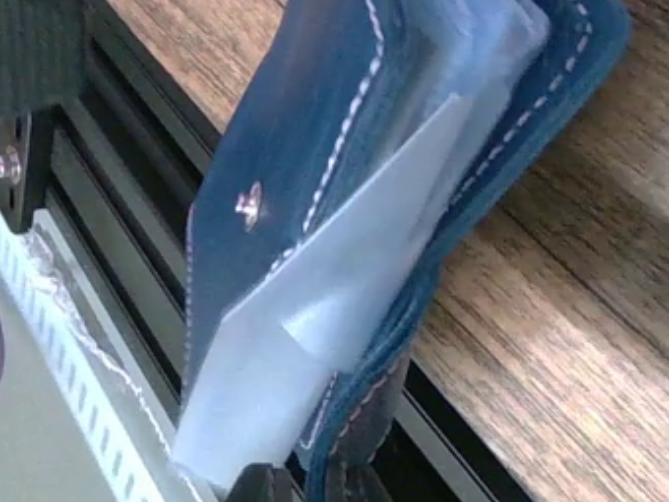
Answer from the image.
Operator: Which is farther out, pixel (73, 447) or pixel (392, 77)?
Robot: Pixel (73, 447).
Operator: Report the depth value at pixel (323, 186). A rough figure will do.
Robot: Roughly 9 centimeters.
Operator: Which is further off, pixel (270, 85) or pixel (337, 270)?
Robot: Pixel (270, 85).
